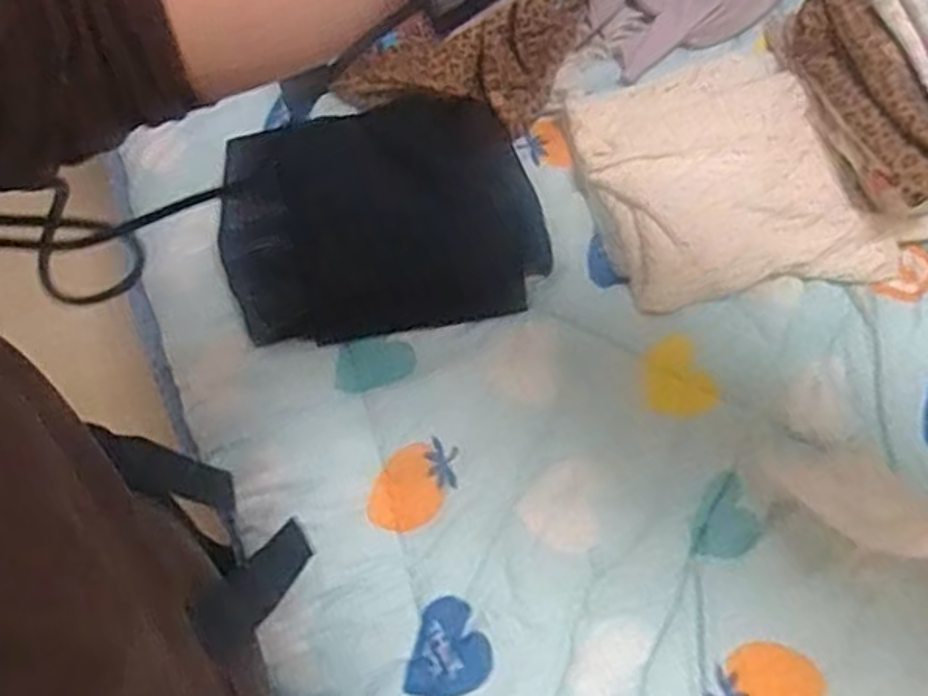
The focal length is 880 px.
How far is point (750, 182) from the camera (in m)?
0.89
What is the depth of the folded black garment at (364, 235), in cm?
92.5
